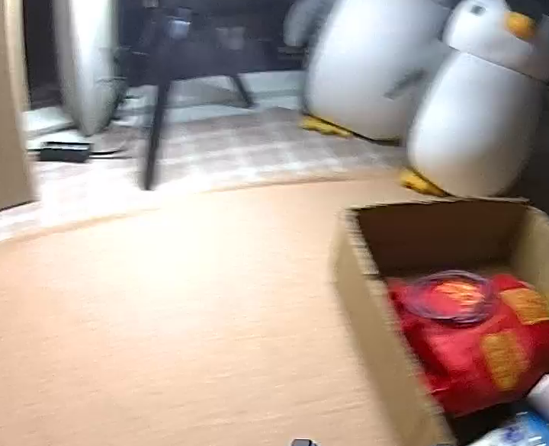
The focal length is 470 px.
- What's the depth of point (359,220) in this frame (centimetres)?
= 32.4
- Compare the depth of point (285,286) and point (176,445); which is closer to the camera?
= point (176,445)
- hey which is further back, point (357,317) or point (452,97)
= point (452,97)
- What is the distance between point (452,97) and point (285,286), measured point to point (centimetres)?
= 22.3
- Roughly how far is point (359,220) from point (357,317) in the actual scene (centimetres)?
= 6.8
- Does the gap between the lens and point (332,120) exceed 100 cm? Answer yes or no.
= No
